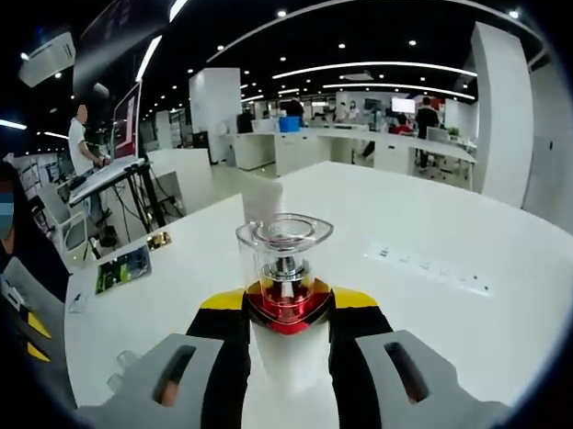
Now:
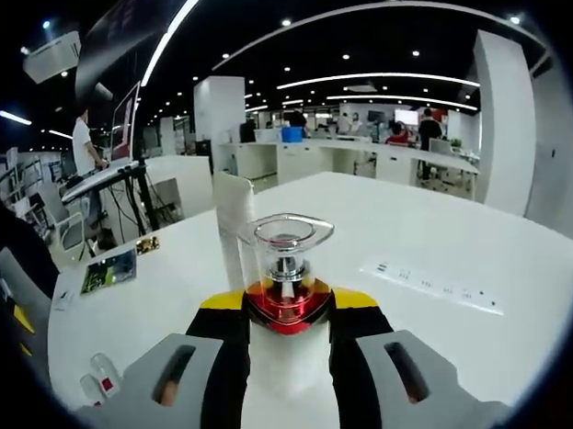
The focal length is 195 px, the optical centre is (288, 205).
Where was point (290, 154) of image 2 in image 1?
[288, 143]
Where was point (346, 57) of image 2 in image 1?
[342, 46]
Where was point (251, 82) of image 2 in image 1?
[246, 72]
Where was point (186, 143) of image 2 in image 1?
[182, 136]
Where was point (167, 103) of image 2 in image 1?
[162, 96]
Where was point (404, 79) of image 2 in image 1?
[401, 68]
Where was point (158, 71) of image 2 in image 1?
[152, 65]
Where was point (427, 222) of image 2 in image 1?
[424, 211]
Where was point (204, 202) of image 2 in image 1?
[206, 194]
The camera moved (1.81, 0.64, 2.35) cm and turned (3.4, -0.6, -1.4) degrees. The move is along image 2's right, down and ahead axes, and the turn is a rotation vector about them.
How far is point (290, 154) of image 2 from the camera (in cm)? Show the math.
Same point in image 1: (288, 143)
Lens distortion: small
With the camera's turn undone = (288, 143) rotated by (-3.4, 0.6, 1.4) degrees = (291, 156)
Disparity in y = 156 - 154 = 2 px, too small to triangulate
Depth by eye ≈ 279.8 cm
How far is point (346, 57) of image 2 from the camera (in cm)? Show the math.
Same point in image 1: (342, 46)
Lens distortion: too large to triangulate
Depth by eye ≈ 295.7 cm
